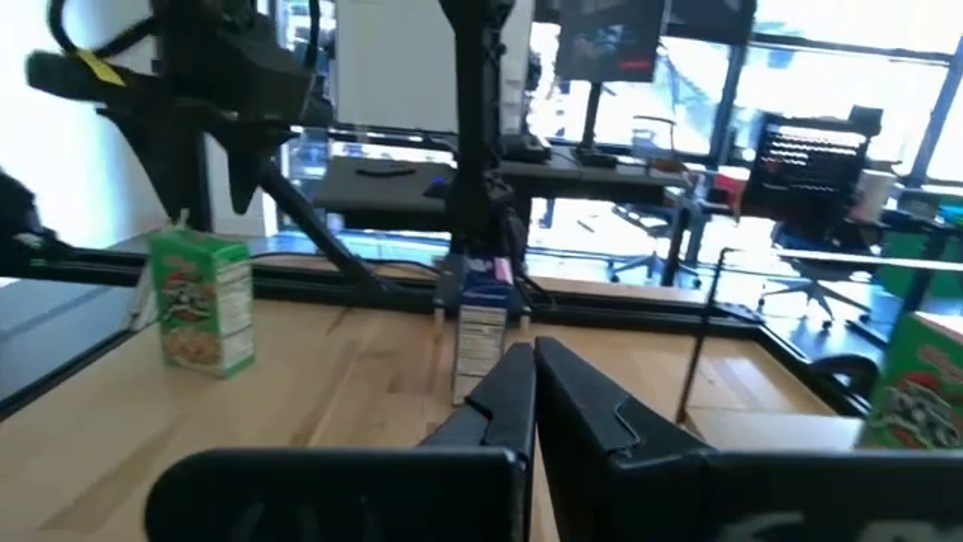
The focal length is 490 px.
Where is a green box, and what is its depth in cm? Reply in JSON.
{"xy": [199, 262], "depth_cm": 40.9}
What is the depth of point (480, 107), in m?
0.527
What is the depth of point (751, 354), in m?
0.599
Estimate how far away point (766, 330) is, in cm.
63.1
